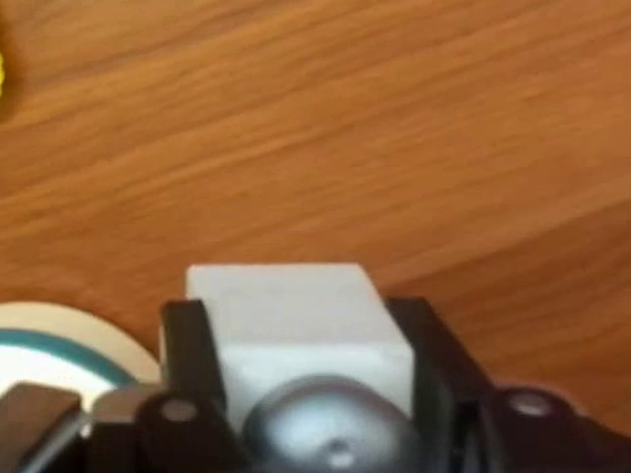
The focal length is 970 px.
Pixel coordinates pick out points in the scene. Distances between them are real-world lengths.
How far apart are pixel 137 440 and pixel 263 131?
0.227m

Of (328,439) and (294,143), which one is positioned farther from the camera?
(294,143)

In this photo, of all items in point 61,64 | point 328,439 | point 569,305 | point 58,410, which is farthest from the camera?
point 569,305

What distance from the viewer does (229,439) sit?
11.8 cm

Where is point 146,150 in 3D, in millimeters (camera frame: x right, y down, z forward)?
(-59, -31, 340)

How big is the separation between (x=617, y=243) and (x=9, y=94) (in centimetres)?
21.6

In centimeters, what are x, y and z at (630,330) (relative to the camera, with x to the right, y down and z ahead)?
(10.8, 3.3, 36.5)

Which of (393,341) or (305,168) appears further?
(305,168)

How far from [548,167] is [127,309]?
0.505ft

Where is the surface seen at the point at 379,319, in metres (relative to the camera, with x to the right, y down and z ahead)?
(0.010, 0.014, 0.161)

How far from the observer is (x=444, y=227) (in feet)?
1.156

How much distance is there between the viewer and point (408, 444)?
5.69 inches

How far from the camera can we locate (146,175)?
0.342m

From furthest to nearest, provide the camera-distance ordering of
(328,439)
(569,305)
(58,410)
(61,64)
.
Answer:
(569,305) → (61,64) → (328,439) → (58,410)

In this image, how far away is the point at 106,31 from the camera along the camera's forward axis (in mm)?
329

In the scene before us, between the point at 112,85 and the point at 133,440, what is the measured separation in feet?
0.752

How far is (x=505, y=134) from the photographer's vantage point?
345 millimetres

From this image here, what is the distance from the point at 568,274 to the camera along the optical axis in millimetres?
359

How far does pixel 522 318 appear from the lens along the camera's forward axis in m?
0.362

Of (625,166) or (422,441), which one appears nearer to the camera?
(422,441)

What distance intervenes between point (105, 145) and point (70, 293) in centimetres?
5.7

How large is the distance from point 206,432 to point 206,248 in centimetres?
23.3

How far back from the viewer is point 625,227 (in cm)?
35.5
